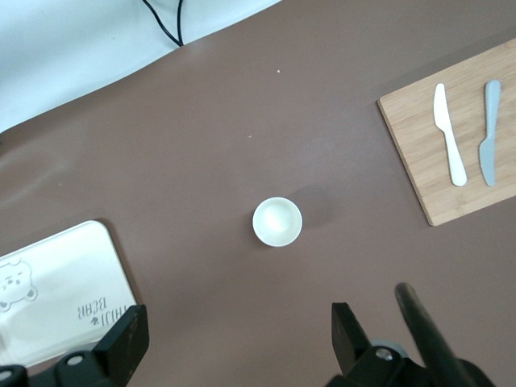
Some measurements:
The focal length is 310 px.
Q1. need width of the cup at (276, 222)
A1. Around 8 centimetres, I'd say.

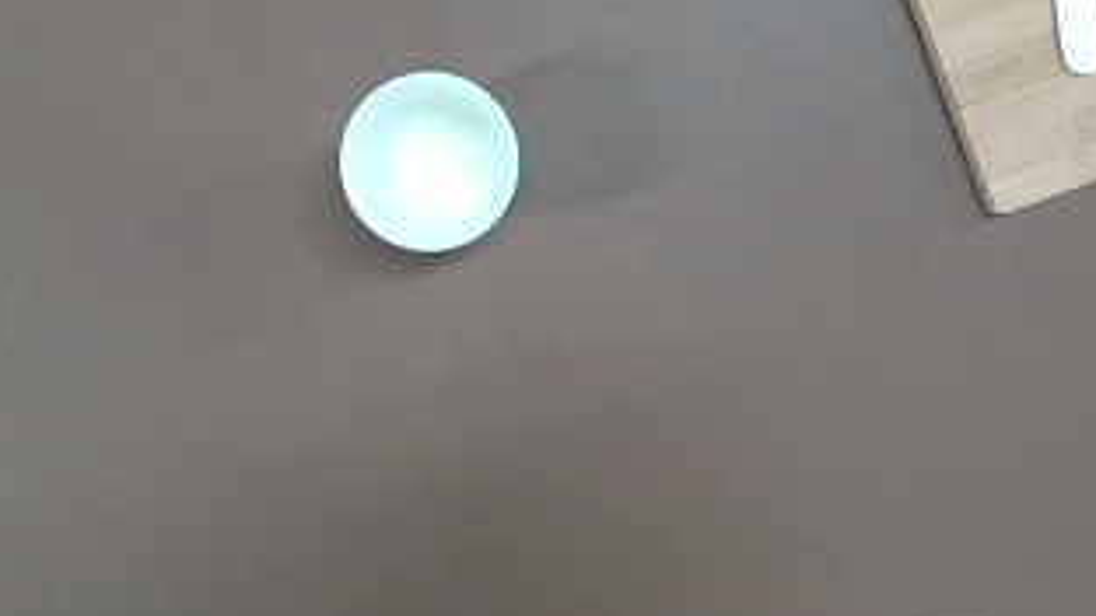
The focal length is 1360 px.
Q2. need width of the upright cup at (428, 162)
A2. Around 8 centimetres, I'd say.

